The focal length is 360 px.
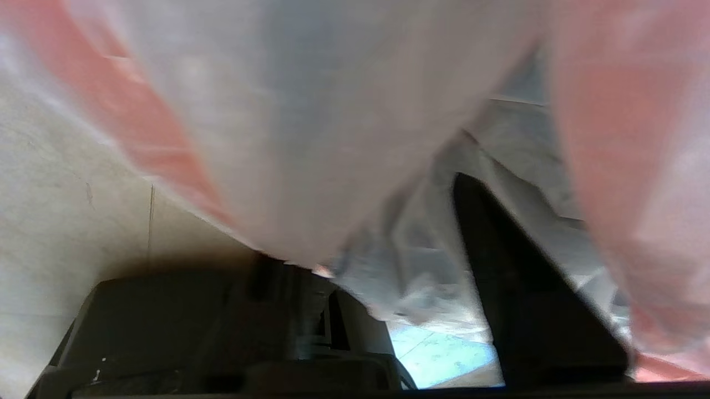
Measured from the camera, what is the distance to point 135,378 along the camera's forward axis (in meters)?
0.336

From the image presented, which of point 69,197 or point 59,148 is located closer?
point 59,148

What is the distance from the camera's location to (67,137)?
0.366 m

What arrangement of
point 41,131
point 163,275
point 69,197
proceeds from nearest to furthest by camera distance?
point 41,131 → point 69,197 → point 163,275

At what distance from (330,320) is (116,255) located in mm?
323

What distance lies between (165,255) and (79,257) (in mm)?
114

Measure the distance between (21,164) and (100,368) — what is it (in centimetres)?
23.2

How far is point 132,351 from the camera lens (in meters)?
0.362

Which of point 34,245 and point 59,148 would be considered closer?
point 59,148

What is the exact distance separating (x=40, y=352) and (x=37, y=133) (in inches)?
22.34

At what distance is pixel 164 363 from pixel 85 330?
14.4 centimetres

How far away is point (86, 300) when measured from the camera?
47.7cm

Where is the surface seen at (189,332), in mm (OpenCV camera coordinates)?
(-173, 134, 377)

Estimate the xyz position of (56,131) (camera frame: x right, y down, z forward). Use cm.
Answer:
(-29.9, -7.4, 36.1)

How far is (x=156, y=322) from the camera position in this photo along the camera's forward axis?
397 millimetres

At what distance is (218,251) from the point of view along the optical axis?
53.4cm

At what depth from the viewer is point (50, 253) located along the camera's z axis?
0.492 meters

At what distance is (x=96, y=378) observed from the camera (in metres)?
0.346

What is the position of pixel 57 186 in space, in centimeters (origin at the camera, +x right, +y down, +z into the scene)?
(-33.9, -2.1, 41.1)

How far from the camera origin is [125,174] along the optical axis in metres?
0.410

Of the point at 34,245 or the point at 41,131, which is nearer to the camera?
the point at 41,131

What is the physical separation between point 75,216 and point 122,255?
3.48 inches

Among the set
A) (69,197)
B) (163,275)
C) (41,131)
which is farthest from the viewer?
(163,275)
